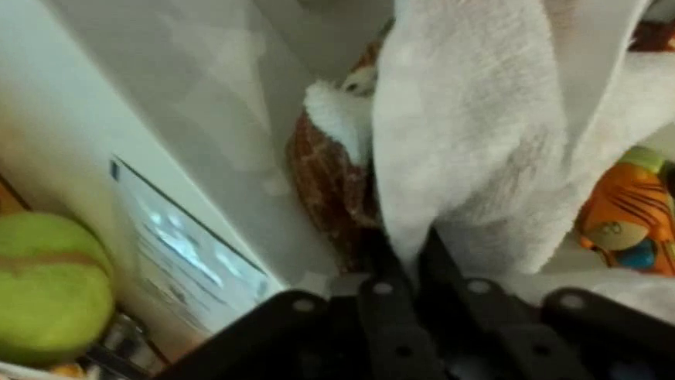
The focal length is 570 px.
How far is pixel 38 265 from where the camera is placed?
199 mm

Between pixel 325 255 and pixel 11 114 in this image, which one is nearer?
pixel 325 255

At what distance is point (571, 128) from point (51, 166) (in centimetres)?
18.6

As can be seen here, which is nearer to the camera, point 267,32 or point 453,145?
point 453,145

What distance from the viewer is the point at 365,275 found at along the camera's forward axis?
150mm

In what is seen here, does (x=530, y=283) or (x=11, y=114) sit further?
(x=11, y=114)

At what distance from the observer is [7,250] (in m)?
0.197

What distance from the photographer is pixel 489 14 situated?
0.416 ft

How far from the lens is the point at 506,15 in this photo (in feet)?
0.415

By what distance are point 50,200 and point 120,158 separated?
87mm

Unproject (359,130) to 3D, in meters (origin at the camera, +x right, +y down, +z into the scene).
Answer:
(0.005, -0.015, 0.140)

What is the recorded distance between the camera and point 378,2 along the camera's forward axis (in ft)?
0.838

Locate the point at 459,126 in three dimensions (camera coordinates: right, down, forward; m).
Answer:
(0.028, -0.015, 0.132)

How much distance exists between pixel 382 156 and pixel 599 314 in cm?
5.6

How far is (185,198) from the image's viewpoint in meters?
0.167

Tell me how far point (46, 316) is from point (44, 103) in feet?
0.251

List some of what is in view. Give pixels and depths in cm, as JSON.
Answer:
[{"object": "orange toy car", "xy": [640, 212], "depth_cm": 46.7}, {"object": "towel", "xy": [482, 85], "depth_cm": 13.0}]

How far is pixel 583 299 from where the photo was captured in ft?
0.404
